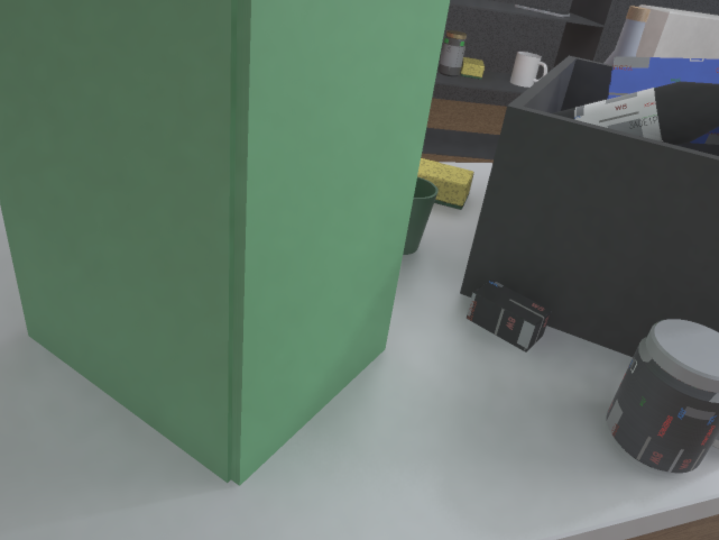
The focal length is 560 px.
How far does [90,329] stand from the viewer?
43.4 cm

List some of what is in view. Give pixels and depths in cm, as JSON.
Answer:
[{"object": "jar", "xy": [678, 395], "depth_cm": 41.5}, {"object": "box", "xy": [508, 314], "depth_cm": 56.4}, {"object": "bottle", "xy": [690, 107], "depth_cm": 50.2}]

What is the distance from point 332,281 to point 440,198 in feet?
1.557

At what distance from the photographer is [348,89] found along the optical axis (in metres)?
0.321

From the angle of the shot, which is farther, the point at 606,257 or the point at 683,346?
the point at 606,257

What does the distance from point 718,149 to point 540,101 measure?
35.9 centimetres

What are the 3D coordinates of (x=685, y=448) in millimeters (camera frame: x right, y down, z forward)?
(255, 139, 433)

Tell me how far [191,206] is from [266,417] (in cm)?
16.5

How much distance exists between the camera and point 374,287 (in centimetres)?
46.5

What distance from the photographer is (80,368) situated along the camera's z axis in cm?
47.2

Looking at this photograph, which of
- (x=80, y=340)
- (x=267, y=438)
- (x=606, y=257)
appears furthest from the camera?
(x=606, y=257)

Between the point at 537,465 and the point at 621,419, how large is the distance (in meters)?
0.084

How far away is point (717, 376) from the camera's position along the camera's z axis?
15.77 inches

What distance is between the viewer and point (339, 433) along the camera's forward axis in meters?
0.453

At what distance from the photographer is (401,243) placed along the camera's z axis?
1.559 feet

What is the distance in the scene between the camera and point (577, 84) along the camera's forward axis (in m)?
0.840

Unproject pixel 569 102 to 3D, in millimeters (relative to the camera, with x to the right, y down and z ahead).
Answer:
(329, -262, 856)
